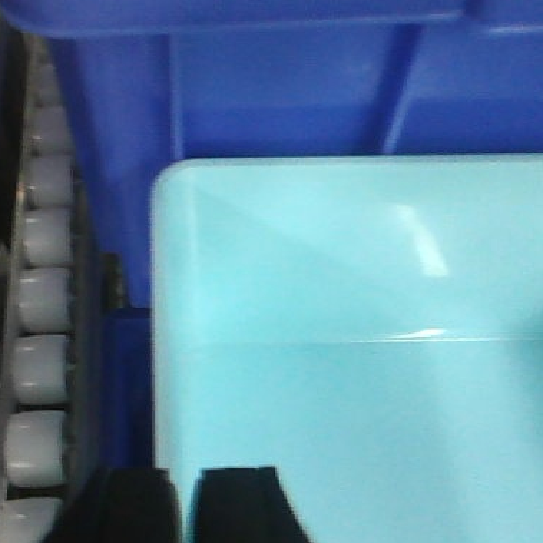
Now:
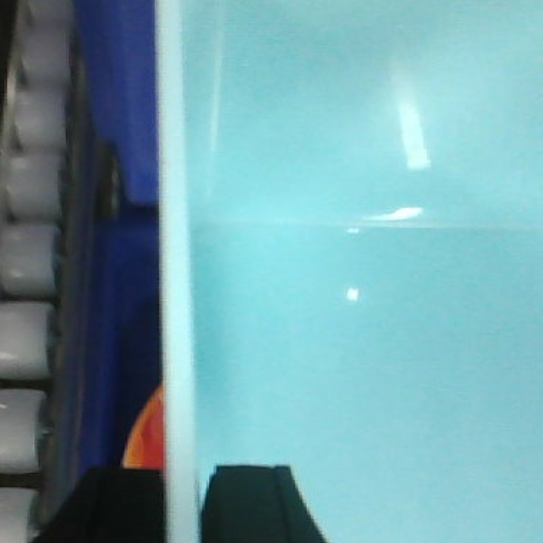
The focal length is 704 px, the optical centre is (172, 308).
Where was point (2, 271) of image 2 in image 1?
[16, 383]
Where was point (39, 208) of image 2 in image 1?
[48, 321]
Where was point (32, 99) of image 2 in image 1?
[39, 223]
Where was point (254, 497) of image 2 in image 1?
on the gripper
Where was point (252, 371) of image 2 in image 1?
hidden
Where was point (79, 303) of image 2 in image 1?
[89, 408]
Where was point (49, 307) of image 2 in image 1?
[61, 415]
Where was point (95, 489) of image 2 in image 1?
on the gripper
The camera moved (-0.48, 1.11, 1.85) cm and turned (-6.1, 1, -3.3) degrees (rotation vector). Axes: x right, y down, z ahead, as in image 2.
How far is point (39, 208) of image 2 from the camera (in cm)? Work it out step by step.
Same point in image 1: (48, 321)
Lens distortion: small
Corrected for the turn = (48, 321) rotated by (6.1, -1, 3.3) degrees = (36, 238)
Shift in y = 238 - 208 = 30 px
Pixels from centre = 238 - 308 = -70 px
Depth = (focal length * move down - pixels from centre * move ahead) / shift = (704 * 1.11 - (-70) * 1.85) / 30 = (781.44 - (-129.5)) / 30 = 910.94 / 30 = 30.4 cm
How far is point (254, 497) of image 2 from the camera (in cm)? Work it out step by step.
Same point in image 1: it moves with the camera, so can't triangulate
Depth: about 9.5 cm
